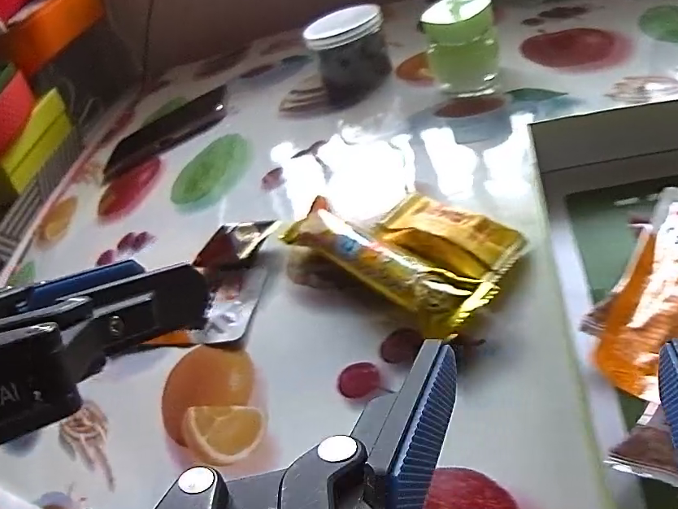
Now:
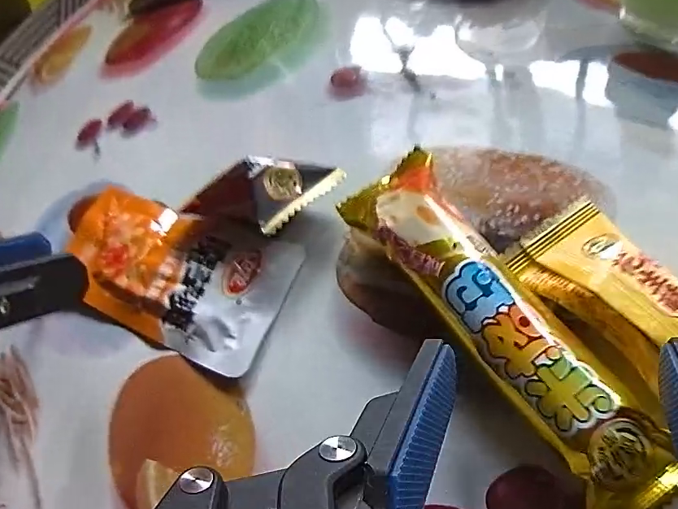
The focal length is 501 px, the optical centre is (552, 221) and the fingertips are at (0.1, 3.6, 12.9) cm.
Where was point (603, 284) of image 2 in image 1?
[420, 223]
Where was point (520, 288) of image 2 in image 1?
[377, 237]
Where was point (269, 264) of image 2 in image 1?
[248, 280]
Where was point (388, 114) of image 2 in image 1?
[306, 188]
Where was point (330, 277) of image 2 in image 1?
[283, 276]
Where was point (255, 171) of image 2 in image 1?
[229, 230]
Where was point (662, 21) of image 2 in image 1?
[460, 79]
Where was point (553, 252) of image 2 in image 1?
[397, 221]
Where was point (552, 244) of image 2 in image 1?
[397, 217]
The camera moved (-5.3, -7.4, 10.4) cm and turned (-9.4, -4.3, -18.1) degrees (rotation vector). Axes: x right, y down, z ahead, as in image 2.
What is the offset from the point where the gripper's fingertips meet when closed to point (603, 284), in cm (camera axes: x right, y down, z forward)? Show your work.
Match in image 1: (420, 223)
Lens distortion: small
With the camera's turn undone = (420, 223) rotated by (9.4, 4.3, 18.1) degrees = (476, 106)
Disparity in y = 106 − 284 = -178 px
Pixels from centre = 106 − 221 = -115 px
Depth = (focal length × move down − pixels from centre × move ahead) ÷ disparity = (501 × (-7.4) − (-115) × 10.4) ÷ (-178) = (-3707.4 − (-1196)) ÷ (-178) = -2511.4 ÷ (-178) = 14.1 cm
Right of the camera = (x − centre x) × depth ÷ focal length = (603 − 552) × 14.1 ÷ 501 = 1.4 cm
Down from the camera = (y − centre y) × depth ÷ focal length = (284 − 221) × 14.1 ÷ 501 = 1.8 cm
From the fingertips = (right, down, depth) − fingertips = (1.4, 1.8, 14.1) − (0.1, 3.6, 12.9) = (1.3, -1.8, 1.2) cm
Between the fingers? no
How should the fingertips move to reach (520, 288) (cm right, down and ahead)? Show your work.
Match in image 1: (377, 237)
Lens distortion: small
With the camera's turn undone = (377, 237) rotated by (9.4, 4.3, 18.1) degrees = (432, 107)
Disparity in y = 107 − 288 = -181 px
Pixels from centre = 107 − 221 = -114 px
Depth = (focal length × move down − pixels from centre × move ahead) ÷ disparity = (501 × (-7.4) − (-114) × 10.4) ÷ (-181) = (-3707.4 − (-1185.6)) ÷ (-181) = -2521.8 ÷ (-181) = 13.9 cm
Right of the camera = (x − centre x) × depth ÷ focal length = (520 − 552) × 13.9 ÷ 501 = -0.9 cm
Down from the camera = (y − centre y) × depth ÷ focal length = (288 − 221) × 13.9 ÷ 501 = 1.9 cm
From the fingertips = (right, down, depth) − fingertips = (-0.9, 1.9, 13.9) − (0.1, 3.6, 12.9) = (-1.0, -1.7, 1.0) cm
Between the fingers? maybe
